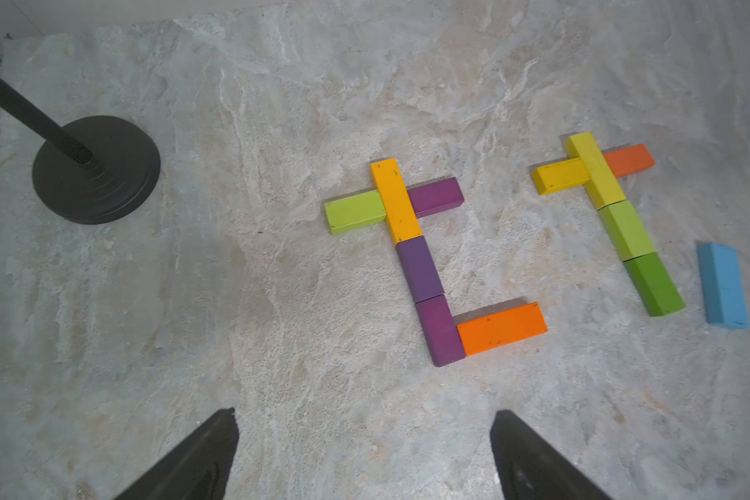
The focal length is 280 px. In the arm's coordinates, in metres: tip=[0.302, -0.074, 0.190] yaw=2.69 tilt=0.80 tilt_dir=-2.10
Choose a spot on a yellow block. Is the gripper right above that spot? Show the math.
Yellow block: pixel (402, 221)
Spot straight below the gripper: (351, 383)
Error right in the image ≈ 0.049 m
Error up in the image ≈ 0.144 m
Image right, in the arm's axes = (cos(yaw), sin(yaw)) = (cos(2.69), sin(2.69)) = (-0.900, 0.436)
Image up, in the arm's axes = (-sin(yaw), cos(yaw)) = (-0.436, -0.900)
Move = error right × image right + error up × image up = 0.049 × (-0.900, 0.436) + 0.144 × (-0.436, -0.900) = (-0.107, -0.108) m
Target = tip + move = (0.302, -0.074) + (-0.107, -0.108) = (0.195, -0.182) m
Length of the move = √((-0.107)² + (-0.108)²) = 0.152 m
Lined up (within 0.02 m)? 0.152 ≥ 0.02, so no
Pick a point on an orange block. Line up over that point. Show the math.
Orange block: pixel (515, 324)
Spot straight below the gripper: (351, 383)
Error right in the image ≈ 0.156 m
Error up in the image ≈ 0.049 m
Image right, in the arm's axes = (cos(yaw), sin(yaw)) = (cos(2.69), sin(2.69)) = (-0.900, 0.436)
Image up, in the arm's axes = (-sin(yaw), cos(yaw)) = (-0.436, -0.900)
Move = error right × image right + error up × image up = 0.156 × (-0.900, 0.436) + 0.049 × (-0.436, -0.900) = (-0.162, 0.024) m
Target = tip + move = (0.302, -0.074) + (-0.162, 0.024) = (0.140, -0.050) m
Length of the move = √((-0.162)² + 0.024²) = 0.164 m
Lined up to begin with (within 0.02 m)? 0.164 ≥ 0.02, so no
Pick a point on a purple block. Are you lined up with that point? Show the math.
Purple block: pixel (439, 326)
Spot straight below the gripper: (351, 383)
Error right in the image ≈ 0.081 m
Error up in the image ≈ 0.047 m
Image right, in the arm's axes = (cos(yaw), sin(yaw)) = (cos(2.69), sin(2.69)) = (-0.900, 0.436)
Image up, in the arm's axes = (-sin(yaw), cos(yaw)) = (-0.436, -0.900)
Move = error right × image right + error up × image up = 0.081 × (-0.900, 0.436) + 0.047 × (-0.436, -0.900) = (-0.093, -0.007) m
Target = tip + move = (0.302, -0.074) + (-0.093, -0.007) = (0.209, -0.081) m
Length of the move = √((-0.093)² + (-0.007)²) = 0.093 m
Lined up (within 0.02 m)? 0.093 ≥ 0.02, so no
